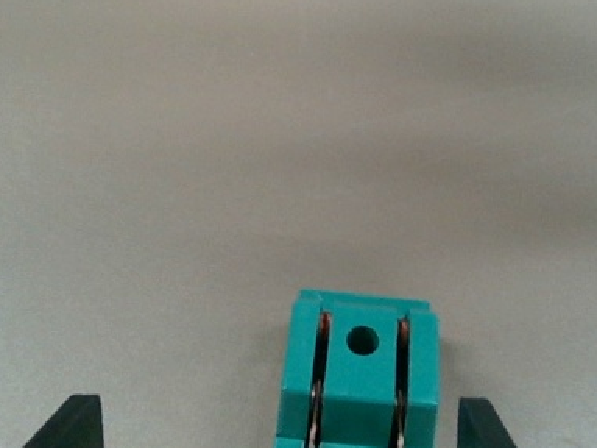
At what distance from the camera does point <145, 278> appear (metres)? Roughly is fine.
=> ~0.23 metres.
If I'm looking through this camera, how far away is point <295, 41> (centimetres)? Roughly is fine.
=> ~32 centimetres.
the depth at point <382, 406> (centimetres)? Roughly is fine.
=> ~15 centimetres.
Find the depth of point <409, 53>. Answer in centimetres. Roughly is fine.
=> ~32 centimetres.
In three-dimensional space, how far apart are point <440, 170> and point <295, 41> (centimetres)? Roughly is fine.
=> ~12 centimetres.
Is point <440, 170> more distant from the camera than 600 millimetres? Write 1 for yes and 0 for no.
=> 0
